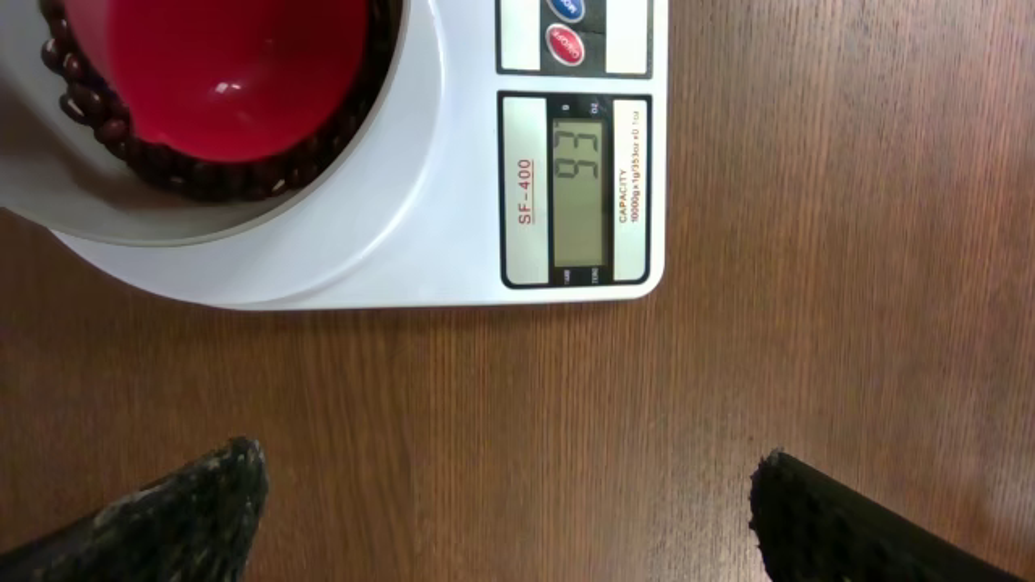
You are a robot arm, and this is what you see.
How long is the display at [579, 243], measured along its longest visible side? 5.2 cm
Not the length, the width: how wide is the display at [579, 243]? 1.9 cm
